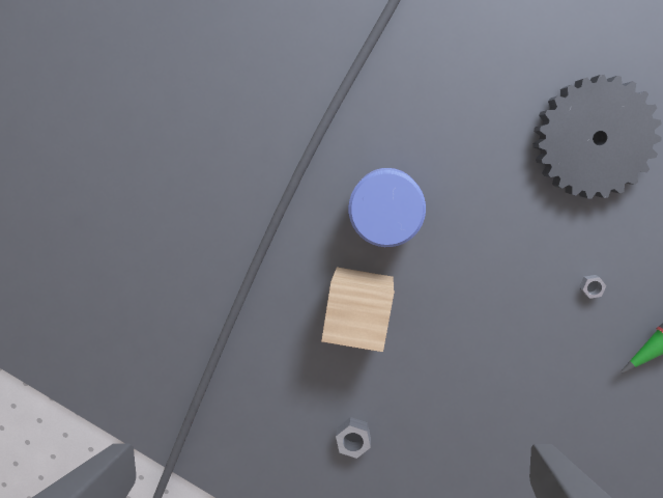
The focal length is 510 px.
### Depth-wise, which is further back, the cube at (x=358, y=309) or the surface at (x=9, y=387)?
The surface at (x=9, y=387)

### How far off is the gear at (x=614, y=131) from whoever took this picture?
Around 8 inches

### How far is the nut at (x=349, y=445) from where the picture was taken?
Around 10 inches

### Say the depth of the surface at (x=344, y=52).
Around 9 inches

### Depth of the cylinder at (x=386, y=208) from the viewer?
Around 9 inches

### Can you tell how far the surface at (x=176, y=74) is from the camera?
Around 9 inches

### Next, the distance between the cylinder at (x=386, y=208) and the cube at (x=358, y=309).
Around 2 inches

